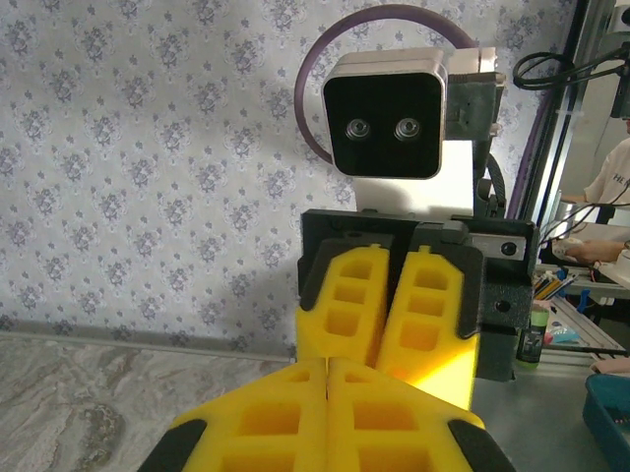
Operator: Camera distance of the spot at pixel column 330, row 300? [inches]
Robot: 4.9 inches
Operator: depth of the spot at pixel column 479, row 310
[inches]
Robot: 4.6 inches
Operator: What's the distance from my viewpoint to the spot at pixel column 68, row 111? [inches]
Robot: 24.5 inches
Operator: In terms of distance from the camera, does the spot at pixel column 341, row 453 exceed the spot at pixel column 476, row 396? Yes or no?
Robot: no
Operator: Does the gap between the lens and the spot at pixel column 546, row 191 exceed 16 inches? Yes or no?
Robot: yes
